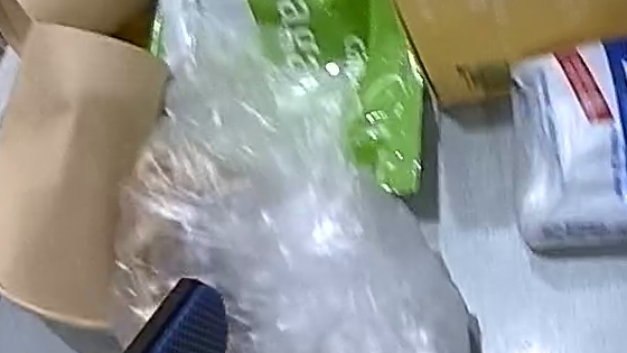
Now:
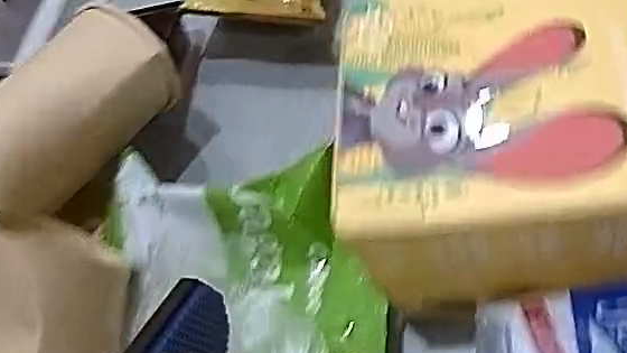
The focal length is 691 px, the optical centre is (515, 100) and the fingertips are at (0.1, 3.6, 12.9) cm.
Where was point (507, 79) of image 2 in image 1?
out of view
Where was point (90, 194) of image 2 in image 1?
[133, 26]
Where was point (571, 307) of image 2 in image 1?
[604, 51]
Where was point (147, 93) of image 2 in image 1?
out of view
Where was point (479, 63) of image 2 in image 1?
out of view
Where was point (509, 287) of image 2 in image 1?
[542, 42]
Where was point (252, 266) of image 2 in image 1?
[289, 59]
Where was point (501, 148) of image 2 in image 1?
out of view
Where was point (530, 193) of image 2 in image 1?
out of view
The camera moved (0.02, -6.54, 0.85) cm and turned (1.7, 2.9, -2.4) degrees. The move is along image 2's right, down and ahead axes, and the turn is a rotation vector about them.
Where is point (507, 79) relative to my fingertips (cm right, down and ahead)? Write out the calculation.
Same point in image 1: out of view, so can't triangulate
Estimated depth ≈ 17.9 cm
Right of the camera = (x − centre x) × depth ÷ focal length = (507 − 515) × 17.9 ÷ 691 = -0.2 cm
Down from the camera = (y − centre y) × depth ÷ focal length = (79 − 100) × 17.9 ÷ 691 = -0.5 cm
Offset = (right, down, depth) − fingertips = (-0.2, -0.5, 17.9) − (0.1, 3.6, 12.9) = (-0.3, -4.1, 5.0) cm
Between the fingers? no
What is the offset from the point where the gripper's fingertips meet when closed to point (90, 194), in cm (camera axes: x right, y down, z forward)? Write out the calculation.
Same point in image 1: (133, 26)
Lens distortion: too large to triangulate
Estimated depth ≈ 23.0 cm
Right of the camera ≈ -16.5 cm
Down from the camera ≈ 3.7 cm
Offset = (right, down, depth) − fingertips = (-16.5, 3.7, 23.0) − (0.1, 3.6, 12.9) = (-16.6, 0.1, 10.1) cm
Between the fingers? no
